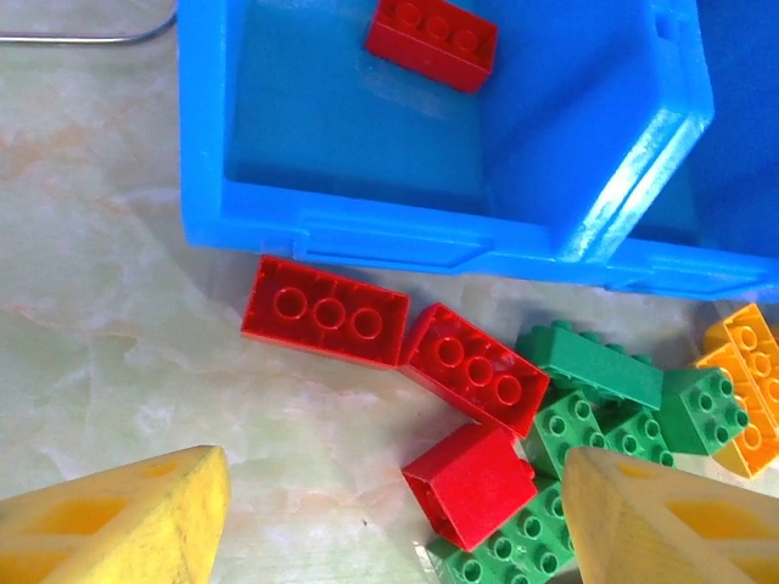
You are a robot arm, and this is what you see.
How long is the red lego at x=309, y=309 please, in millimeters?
~64 mm
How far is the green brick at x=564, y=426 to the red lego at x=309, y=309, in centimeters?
~12.5 cm
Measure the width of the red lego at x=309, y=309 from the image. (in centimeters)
~3.2 cm
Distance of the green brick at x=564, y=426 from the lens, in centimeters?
~21.5 cm
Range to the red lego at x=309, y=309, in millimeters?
~197 mm
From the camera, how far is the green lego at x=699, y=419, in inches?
~8.7 in
